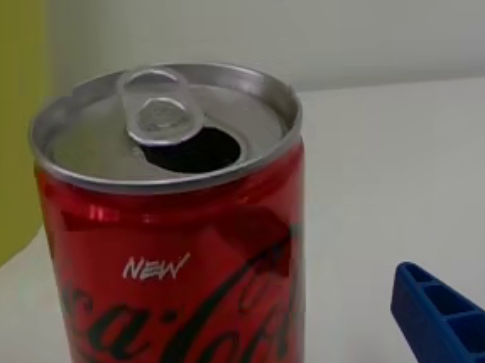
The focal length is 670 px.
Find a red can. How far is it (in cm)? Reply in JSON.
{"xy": [174, 237], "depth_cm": 10.9}
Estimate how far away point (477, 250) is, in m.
0.242
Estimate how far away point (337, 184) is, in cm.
29.1
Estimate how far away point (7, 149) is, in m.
0.253
